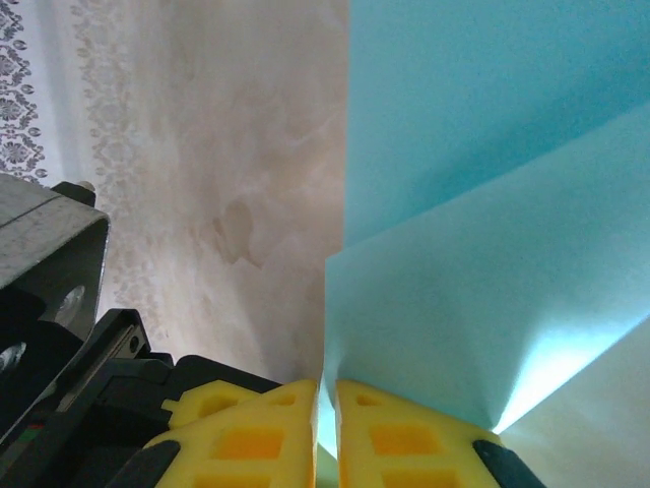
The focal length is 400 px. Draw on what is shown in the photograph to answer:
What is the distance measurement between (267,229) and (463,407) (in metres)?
0.09

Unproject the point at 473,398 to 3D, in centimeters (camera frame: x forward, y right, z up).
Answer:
(7.7, 2.9, -2.9)

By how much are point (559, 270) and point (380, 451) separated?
4.3 cm

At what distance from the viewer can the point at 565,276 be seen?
0.06 m

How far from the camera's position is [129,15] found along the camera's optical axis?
0.25m

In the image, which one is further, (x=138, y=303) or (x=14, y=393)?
(x=138, y=303)

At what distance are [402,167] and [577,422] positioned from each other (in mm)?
56

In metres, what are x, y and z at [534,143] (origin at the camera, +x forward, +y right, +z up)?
(0.062, 0.033, 0.016)

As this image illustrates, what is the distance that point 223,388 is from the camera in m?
0.12

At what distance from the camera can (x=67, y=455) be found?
99mm

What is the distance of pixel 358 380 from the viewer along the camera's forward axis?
8.9cm

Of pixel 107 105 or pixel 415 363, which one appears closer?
pixel 415 363

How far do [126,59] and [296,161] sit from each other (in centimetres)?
21.9

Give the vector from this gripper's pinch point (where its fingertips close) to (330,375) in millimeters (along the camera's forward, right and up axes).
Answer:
(1, 1, 5)

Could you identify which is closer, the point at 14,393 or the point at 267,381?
the point at 14,393

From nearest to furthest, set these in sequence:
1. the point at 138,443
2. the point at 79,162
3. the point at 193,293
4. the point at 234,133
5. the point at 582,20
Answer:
the point at 582,20
the point at 138,443
the point at 234,133
the point at 193,293
the point at 79,162

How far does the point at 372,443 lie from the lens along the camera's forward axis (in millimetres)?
64

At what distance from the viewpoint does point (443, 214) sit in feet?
0.24

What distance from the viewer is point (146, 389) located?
0.12 metres

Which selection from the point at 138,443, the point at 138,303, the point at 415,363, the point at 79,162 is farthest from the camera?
the point at 79,162

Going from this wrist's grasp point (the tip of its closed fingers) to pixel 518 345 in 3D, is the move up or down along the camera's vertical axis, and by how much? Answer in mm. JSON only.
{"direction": "up", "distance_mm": 18}

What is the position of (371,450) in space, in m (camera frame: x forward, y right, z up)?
(0.061, 0.007, -0.031)

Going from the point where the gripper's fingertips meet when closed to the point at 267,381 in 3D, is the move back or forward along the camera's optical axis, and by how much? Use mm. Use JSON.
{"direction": "forward", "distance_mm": 37}

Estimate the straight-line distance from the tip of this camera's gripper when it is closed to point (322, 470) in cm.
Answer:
3.3

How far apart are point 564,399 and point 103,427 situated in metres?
0.12

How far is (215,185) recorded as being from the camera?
0.586ft
